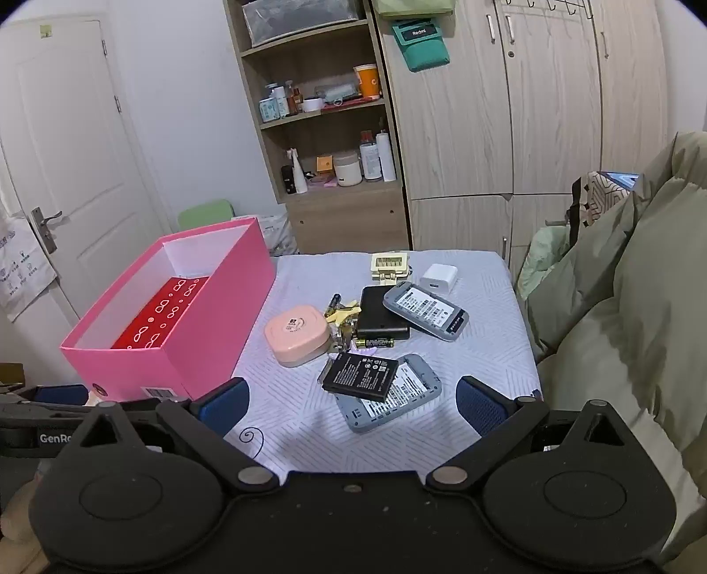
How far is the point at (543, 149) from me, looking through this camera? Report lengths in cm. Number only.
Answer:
91.3
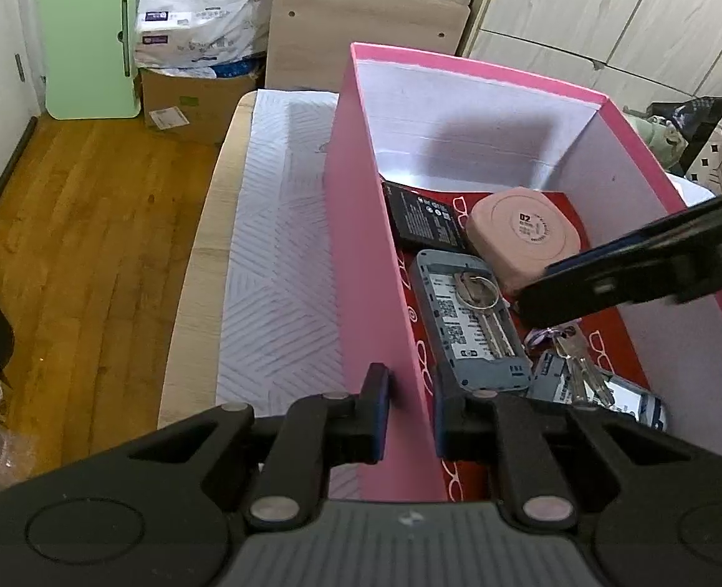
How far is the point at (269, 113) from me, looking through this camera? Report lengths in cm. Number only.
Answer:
36.8
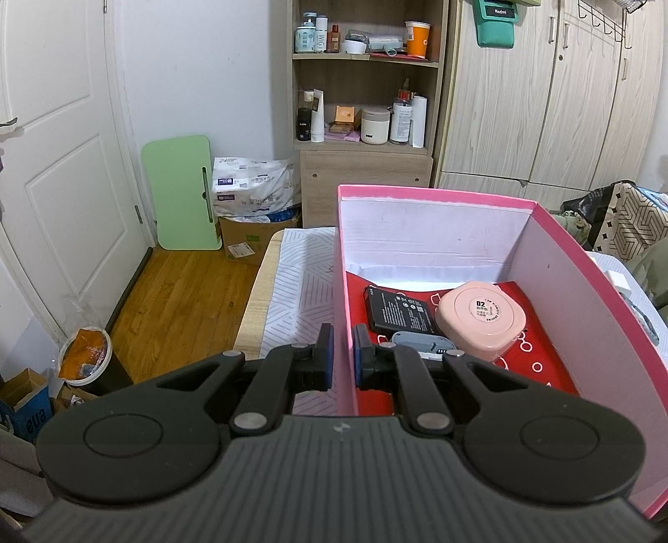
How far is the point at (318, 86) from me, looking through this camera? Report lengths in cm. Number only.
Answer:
109.5
